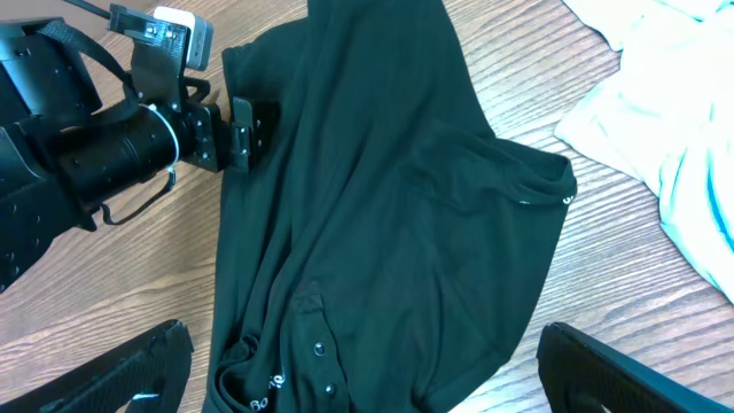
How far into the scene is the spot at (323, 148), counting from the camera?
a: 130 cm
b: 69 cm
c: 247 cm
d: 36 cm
d: 36 cm
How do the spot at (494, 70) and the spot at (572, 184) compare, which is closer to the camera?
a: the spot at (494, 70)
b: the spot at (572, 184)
b: the spot at (572, 184)
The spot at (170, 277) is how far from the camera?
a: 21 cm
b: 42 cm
b: 42 cm
